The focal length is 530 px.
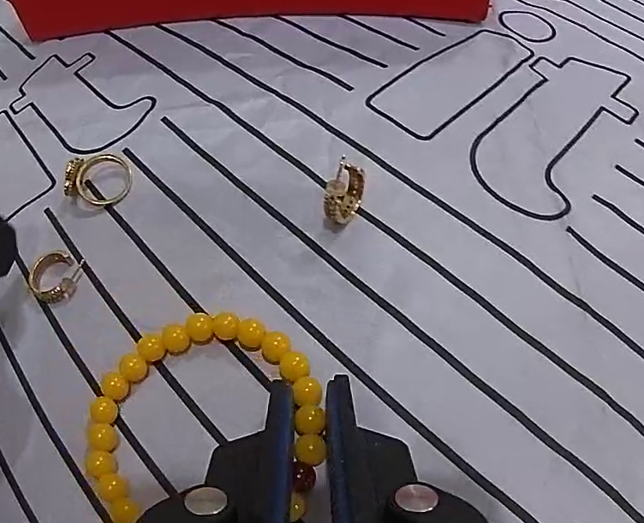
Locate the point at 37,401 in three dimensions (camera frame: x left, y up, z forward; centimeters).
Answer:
(8.1, -4.0, 13.2)

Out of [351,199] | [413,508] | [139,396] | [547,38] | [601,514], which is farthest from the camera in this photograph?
[547,38]

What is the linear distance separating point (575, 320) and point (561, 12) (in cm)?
16.1

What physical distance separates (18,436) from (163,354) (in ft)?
0.165

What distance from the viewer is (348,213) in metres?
0.154

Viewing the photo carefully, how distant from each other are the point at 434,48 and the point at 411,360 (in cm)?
13.1

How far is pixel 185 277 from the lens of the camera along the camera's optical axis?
0.494 feet

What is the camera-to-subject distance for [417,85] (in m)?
0.185

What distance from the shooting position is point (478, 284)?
139mm

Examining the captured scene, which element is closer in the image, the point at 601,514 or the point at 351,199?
the point at 601,514

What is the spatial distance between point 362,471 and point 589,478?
0.205 feet

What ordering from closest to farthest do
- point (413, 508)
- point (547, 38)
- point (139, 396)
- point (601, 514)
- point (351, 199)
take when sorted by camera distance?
point (413, 508), point (601, 514), point (139, 396), point (351, 199), point (547, 38)

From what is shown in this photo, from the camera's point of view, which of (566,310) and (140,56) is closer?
(566,310)

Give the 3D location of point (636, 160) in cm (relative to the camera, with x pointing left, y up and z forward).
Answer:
(-10.9, 3.5, 15.8)

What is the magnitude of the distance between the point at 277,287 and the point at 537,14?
0.175 m

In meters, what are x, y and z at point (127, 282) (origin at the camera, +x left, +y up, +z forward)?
(0.058, -0.006, 0.151)

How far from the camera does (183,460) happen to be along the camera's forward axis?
121 millimetres

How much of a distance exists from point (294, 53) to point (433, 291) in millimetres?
119

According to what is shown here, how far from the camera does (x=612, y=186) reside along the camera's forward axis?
153 mm

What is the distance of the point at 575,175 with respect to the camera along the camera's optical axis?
15.6 centimetres

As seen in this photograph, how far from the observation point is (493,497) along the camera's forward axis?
10.9cm

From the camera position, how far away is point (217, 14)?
22.2 cm

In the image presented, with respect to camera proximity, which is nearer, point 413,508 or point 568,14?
point 413,508
